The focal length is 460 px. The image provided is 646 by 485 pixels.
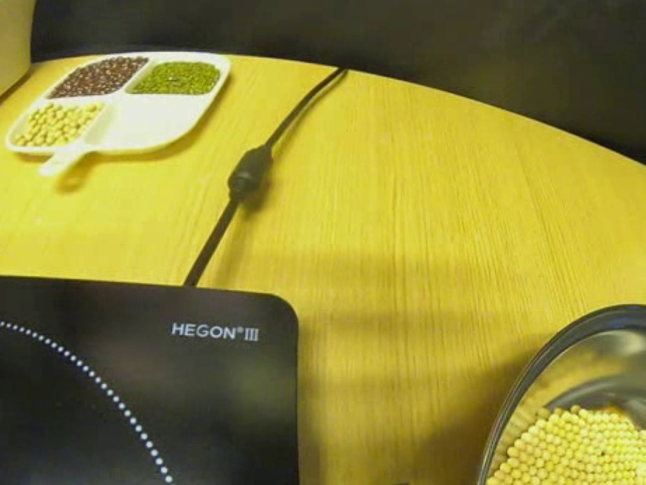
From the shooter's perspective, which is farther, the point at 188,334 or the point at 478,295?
the point at 478,295

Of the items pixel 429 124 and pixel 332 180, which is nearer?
pixel 332 180

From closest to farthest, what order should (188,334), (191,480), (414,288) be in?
(191,480) < (188,334) < (414,288)

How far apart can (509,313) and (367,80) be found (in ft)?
0.894

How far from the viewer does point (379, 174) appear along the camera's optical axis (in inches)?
11.88

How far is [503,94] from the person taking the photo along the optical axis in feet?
1.368

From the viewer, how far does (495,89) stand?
0.414 meters

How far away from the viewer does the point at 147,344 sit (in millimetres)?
148

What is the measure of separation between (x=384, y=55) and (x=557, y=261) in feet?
0.887

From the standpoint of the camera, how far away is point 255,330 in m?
0.160

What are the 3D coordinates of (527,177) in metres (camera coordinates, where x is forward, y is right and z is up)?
(0.341, 0.162, 0.068)

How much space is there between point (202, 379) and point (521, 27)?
1.354 ft

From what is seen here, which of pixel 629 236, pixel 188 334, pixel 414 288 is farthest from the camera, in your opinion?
pixel 629 236

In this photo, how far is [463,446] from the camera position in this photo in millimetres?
179

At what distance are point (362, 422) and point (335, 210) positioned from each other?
141mm

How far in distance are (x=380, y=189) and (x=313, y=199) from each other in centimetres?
4.7

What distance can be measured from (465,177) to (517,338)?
15.1 cm

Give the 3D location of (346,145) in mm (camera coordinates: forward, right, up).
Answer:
(319, 13, 80)

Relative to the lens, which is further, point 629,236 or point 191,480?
point 629,236

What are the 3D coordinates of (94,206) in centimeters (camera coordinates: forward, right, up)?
(24.6, -13.8, 3.3)

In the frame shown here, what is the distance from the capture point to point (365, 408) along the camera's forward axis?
18.4 cm

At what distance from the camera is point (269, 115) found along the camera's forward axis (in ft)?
1.080

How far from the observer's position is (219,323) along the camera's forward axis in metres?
0.159
